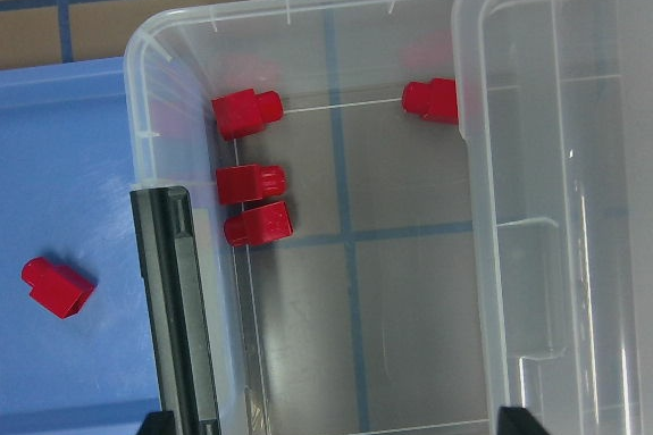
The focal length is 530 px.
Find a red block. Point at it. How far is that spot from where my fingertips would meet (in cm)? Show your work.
Where the fingertips would meet: pixel (333, 420), depth ≈ 16.0 cm
Red block: pixel (60, 291), depth ≈ 46.0 cm
Ahead = object depth - fingertip depth = 46.0 - 16.0 = 30.0 cm
Right of the fingertips ≈ -21.5 cm
Down from the fingertips ≈ -0.5 cm
Total distance = sqrt(ahead^2 + right^2 + down^2) = sqrt(30.0^2 + (-21.5)^2 + (-0.5)^2) = 36.9 cm
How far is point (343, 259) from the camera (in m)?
0.483
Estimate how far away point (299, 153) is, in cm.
47.7
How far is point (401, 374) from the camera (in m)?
0.488
